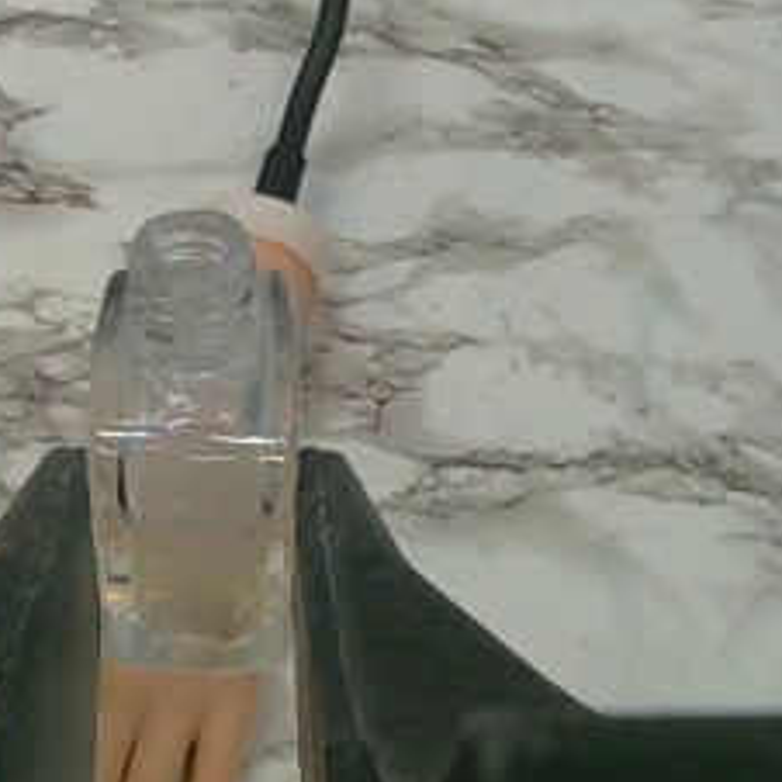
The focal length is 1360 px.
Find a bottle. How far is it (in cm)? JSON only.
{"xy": [198, 365], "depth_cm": 13.0}
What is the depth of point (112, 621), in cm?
13.8
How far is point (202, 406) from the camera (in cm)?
12.9
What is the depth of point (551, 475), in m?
0.451
